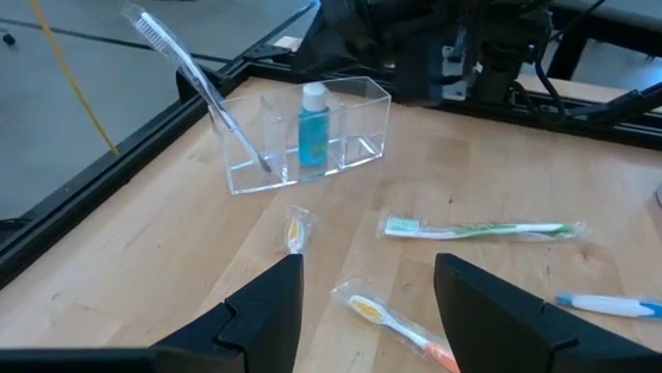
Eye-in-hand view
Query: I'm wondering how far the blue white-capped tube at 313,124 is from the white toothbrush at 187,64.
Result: About 130mm
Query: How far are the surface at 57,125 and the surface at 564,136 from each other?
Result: About 2430mm
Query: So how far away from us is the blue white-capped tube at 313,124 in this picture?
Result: About 397mm
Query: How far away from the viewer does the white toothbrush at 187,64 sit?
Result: About 355mm
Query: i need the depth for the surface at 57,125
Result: About 2109mm
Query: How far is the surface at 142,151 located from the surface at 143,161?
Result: About 11mm
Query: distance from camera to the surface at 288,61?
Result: About 629mm
